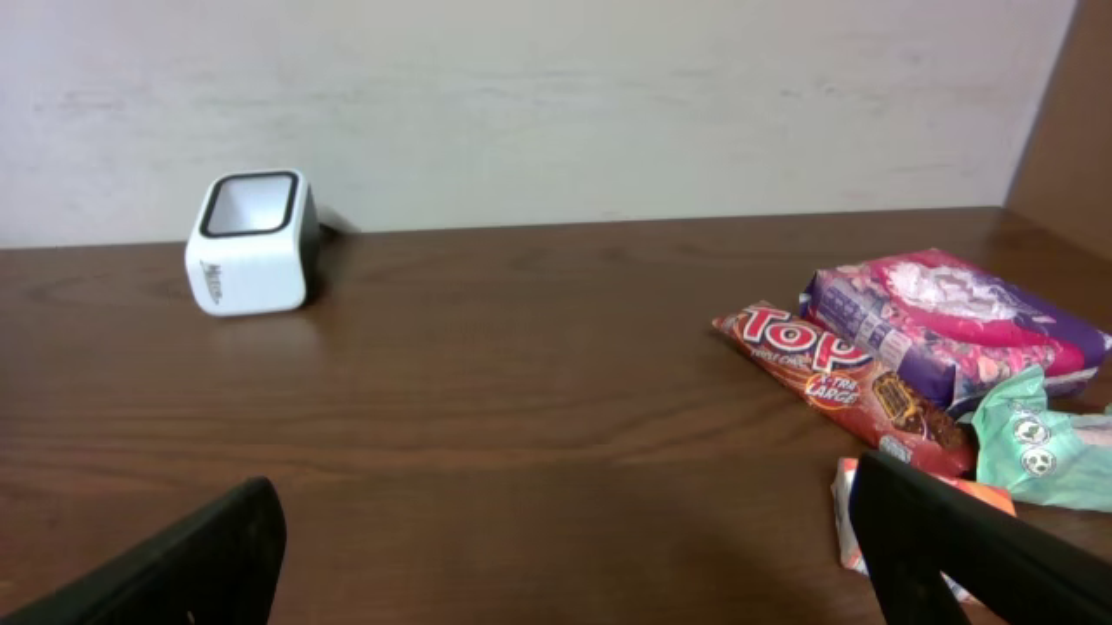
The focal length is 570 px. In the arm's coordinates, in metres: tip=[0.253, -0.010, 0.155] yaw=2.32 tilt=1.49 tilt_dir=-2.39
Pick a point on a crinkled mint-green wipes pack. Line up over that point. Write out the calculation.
Crinkled mint-green wipes pack: pixel (1045, 459)
Where the gripper would land: below the image
Gap right in the image ≈ 0.237 m
Gap up in the image ≈ 0.137 m
Image right, in the arm's axes = (cos(yaw), sin(yaw)) = (cos(2.32), sin(2.32)) = (-0.681, 0.732)
Image up, in the arm's axes = (-sin(yaw), cos(yaw)) = (-0.732, -0.681)
Move = gap right × image right + gap up × image up = 0.237 × (-0.681, 0.732) + 0.137 × (-0.732, -0.681) = (-0.262, 0.080) m
Goal = tip + move = (0.253, -0.010) + (-0.262, 0.080) = (-0.009, 0.070) m
Length of the move = √((-0.262)² + 0.080²) = 0.274 m
Lined up before the move (within 0.02 m)? 0.274 ≥ 0.02, so no
